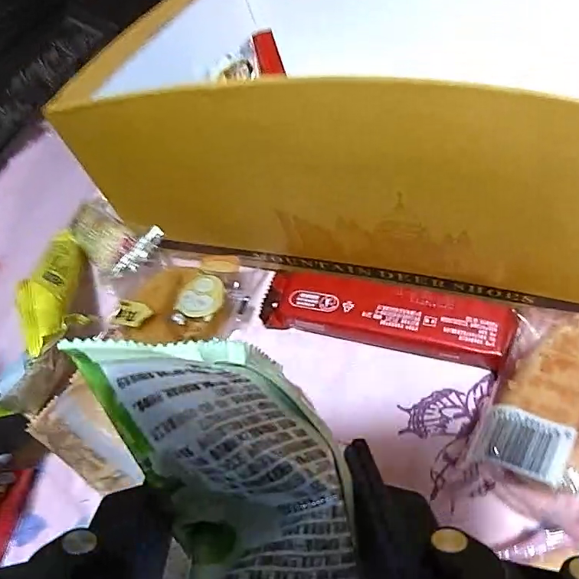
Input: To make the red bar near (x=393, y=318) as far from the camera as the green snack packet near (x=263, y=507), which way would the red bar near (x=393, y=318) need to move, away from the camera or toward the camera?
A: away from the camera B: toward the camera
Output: B: toward the camera
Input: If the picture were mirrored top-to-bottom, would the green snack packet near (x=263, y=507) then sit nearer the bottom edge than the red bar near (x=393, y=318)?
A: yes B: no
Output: B: no
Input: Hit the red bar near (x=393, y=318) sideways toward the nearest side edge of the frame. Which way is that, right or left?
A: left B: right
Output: B: right
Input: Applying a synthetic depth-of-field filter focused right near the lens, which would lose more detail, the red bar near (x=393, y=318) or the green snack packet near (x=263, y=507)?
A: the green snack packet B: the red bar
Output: B: the red bar
